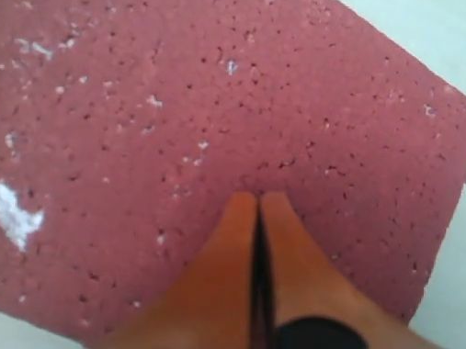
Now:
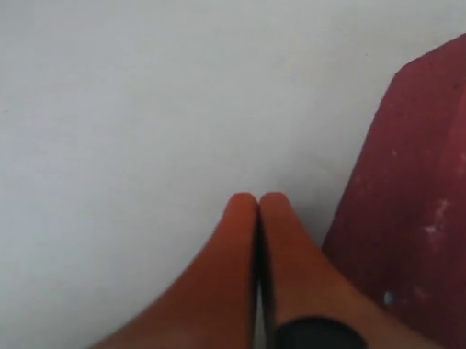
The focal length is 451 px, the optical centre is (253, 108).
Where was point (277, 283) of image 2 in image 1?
on the gripper
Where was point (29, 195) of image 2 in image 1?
out of view
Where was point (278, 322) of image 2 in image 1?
on the gripper
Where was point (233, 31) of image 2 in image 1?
out of view
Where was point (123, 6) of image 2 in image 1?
out of view
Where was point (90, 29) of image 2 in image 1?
out of view
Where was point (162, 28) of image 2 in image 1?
out of view
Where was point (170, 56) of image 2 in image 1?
out of view
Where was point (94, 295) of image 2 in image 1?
out of view
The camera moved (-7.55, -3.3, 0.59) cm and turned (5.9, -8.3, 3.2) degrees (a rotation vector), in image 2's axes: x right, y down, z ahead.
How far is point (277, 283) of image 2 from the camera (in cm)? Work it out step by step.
Same point in image 1: it moves with the camera, so can't triangulate
Depth ≈ 7.6 cm
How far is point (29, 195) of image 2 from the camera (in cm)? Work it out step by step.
Same point in image 1: out of view, so can't triangulate
Depth ≈ 13.6 cm
